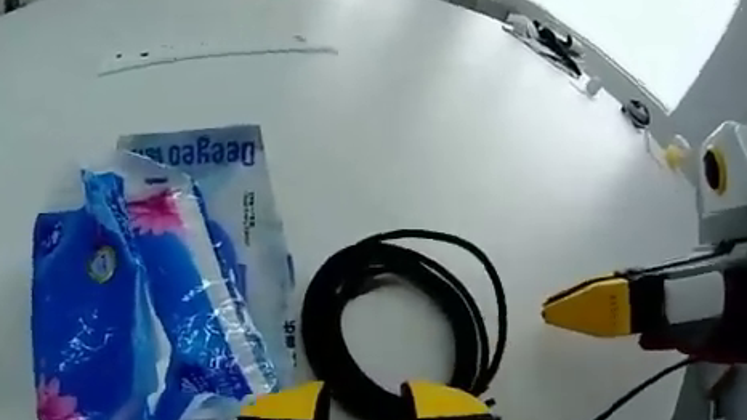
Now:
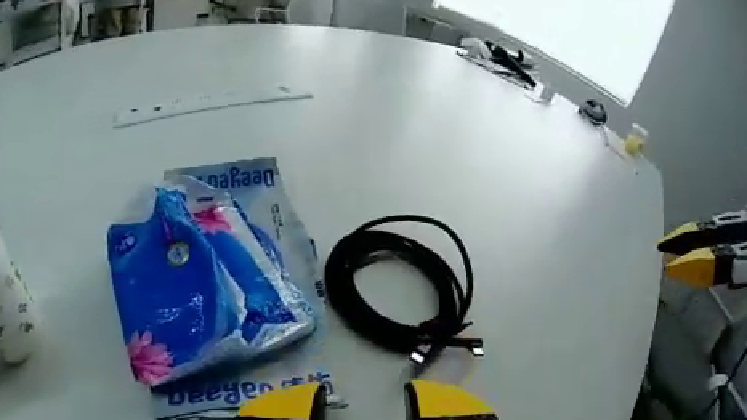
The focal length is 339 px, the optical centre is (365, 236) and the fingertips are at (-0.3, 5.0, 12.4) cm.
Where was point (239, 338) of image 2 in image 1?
[161, 407]
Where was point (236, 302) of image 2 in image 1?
[159, 354]
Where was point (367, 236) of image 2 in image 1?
[374, 250]
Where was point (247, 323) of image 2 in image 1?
[178, 382]
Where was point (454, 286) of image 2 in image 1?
[479, 338]
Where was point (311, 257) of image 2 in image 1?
[286, 281]
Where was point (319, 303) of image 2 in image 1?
[287, 357]
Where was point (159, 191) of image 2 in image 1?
[86, 175]
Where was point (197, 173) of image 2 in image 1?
[156, 144]
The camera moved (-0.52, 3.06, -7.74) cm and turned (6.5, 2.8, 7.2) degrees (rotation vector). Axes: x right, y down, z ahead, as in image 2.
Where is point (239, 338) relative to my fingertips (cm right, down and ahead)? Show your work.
Match in image 1: (161, 407)
Lens distortion: too large to triangulate
Estimated depth ~ 14.5 cm
Right of the camera ~ -5.9 cm
Down from the camera ~ 4.8 cm
Offset = (right, down, depth) - fingertips = (-5.9, 4.8, 14.5) - (-0.3, 5.0, 12.4) = (-5.6, -0.2, 2.1) cm
Would the fingertips close on that exact spot? no
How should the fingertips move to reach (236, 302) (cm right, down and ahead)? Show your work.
Match in image 1: (159, 354)
Lens distortion: too large to triangulate
Estimated depth ~ 16.8 cm
Right of the camera ~ -6.9 cm
Down from the camera ~ 3.5 cm
Offset = (right, down, depth) - fingertips = (-6.9, 3.5, 16.8) - (-0.3, 5.0, 12.4) = (-6.6, -1.5, 4.4) cm
Would the fingertips close on that exact spot? no
